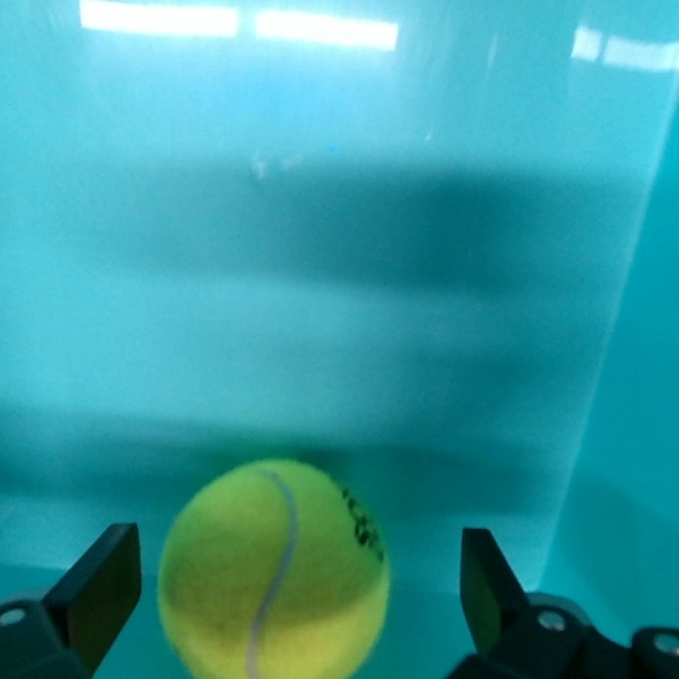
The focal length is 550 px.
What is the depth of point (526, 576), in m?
0.204
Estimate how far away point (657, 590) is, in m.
0.145
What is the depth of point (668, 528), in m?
0.141
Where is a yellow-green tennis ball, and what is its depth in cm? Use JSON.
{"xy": [273, 572], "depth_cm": 14.2}
